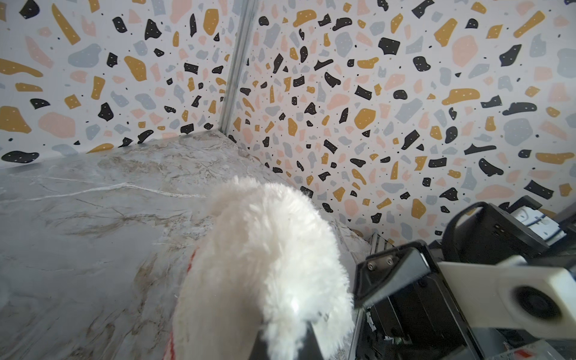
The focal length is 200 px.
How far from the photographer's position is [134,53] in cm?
48.5

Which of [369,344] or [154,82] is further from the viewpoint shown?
[154,82]

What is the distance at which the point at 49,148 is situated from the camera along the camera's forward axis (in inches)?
17.64

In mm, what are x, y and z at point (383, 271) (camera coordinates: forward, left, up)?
(191, -94, -72)

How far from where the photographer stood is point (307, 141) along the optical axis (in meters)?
0.753

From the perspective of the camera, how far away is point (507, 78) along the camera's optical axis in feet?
1.624

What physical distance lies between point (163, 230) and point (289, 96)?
56.8cm

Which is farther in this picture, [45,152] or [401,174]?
[401,174]

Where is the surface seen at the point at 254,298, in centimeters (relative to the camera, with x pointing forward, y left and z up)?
(8.3, 1.2, -4.1)

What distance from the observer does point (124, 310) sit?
1.016 feet

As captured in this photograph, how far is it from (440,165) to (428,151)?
53mm

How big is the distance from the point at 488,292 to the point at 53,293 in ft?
1.681

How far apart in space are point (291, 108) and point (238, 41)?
0.916ft

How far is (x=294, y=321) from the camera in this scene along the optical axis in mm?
70

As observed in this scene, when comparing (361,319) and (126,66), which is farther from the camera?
(126,66)

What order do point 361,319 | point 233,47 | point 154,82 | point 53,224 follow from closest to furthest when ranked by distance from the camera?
1. point 53,224
2. point 361,319
3. point 154,82
4. point 233,47

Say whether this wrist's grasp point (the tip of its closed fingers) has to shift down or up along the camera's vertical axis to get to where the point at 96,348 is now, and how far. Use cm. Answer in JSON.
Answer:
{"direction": "down", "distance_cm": 14.8}

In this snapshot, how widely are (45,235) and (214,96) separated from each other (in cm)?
59.0

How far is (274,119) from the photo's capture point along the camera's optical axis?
0.779 metres

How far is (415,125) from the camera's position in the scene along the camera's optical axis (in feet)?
1.973

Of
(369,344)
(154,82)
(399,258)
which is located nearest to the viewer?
(399,258)

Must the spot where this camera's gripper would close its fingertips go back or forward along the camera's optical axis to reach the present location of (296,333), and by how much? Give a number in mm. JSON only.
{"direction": "back", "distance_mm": 26}

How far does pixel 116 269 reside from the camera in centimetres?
34.3

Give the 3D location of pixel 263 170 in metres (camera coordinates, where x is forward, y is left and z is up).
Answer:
(0.736, 0.076, 0.064)

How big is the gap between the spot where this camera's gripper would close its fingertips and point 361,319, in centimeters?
45.6

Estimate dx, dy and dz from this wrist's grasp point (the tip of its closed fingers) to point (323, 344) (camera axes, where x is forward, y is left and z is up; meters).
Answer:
(0.013, -0.022, -0.025)

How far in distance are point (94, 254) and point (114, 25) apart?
1.446 feet
